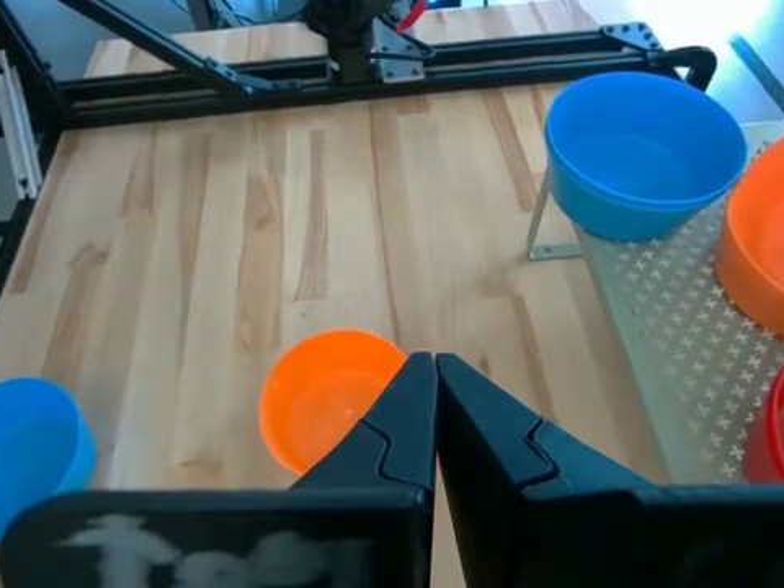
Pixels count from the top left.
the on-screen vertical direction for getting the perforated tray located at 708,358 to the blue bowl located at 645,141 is up
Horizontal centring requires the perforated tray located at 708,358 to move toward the left.
